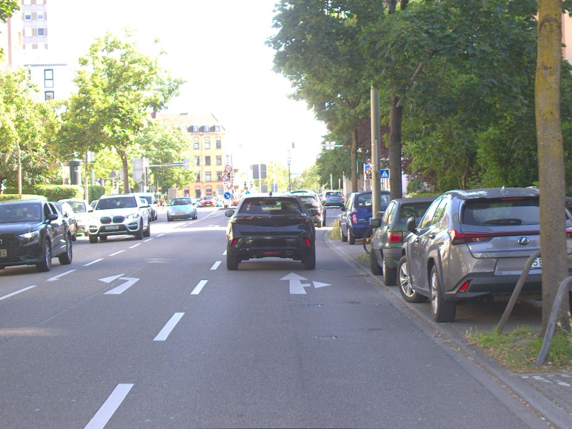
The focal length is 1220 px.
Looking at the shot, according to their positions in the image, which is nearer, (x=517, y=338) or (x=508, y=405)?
(x=508, y=405)

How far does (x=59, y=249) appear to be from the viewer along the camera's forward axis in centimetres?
2607

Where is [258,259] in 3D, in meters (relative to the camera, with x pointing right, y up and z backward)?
(-0.53, -0.88, -23.94)

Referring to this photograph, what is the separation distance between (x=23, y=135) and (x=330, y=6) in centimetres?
1682

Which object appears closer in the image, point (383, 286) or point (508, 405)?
point (508, 405)

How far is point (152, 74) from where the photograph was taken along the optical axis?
6630cm

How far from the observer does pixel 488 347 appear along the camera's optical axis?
11857 mm

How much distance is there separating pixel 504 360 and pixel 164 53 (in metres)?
57.8

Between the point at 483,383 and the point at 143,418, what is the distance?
3021mm

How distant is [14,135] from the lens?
3813 cm

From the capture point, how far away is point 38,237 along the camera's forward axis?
25553mm

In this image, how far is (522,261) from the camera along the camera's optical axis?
13.2 metres

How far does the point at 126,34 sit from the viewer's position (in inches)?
2692

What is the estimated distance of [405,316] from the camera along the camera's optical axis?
50.5 ft

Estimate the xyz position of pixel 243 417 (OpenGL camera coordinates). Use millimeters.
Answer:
(-296, -1394, -8492)

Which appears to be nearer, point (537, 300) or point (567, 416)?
point (567, 416)

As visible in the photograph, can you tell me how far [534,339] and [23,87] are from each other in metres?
29.9

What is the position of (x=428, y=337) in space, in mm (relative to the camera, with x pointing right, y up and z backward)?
(1526, -1302, -13104)

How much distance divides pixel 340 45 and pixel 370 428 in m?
16.5

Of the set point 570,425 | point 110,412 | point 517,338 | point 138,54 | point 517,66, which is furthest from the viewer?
point 138,54

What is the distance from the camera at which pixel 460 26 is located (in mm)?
21442

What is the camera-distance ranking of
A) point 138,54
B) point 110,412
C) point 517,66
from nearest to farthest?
point 110,412
point 517,66
point 138,54

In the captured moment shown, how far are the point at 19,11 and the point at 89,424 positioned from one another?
50.1 ft
